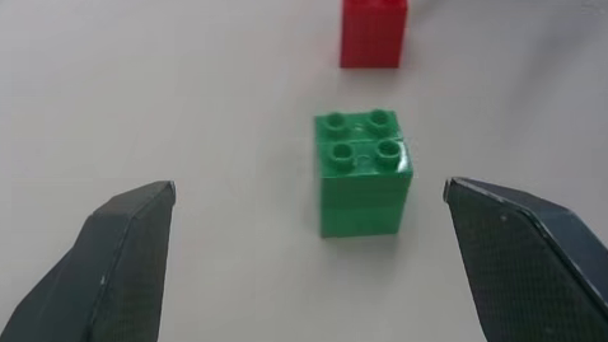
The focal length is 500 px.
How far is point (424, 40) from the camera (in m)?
0.269
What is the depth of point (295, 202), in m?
0.207
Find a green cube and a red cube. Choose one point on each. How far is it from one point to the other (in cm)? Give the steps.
Green cube: at (363, 171), depth ≈ 17.0 cm
Red cube: at (375, 18), depth ≈ 23.4 cm
Difference in the image plane ≈ 7.3 cm
Depth difference = 23.4 - 17.0 = 6.4 cm
Distance = √(difference in the image plane² + depth difference²) = √(7.3² + 6.4²) = 9.7 cm
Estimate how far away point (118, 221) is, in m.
0.074
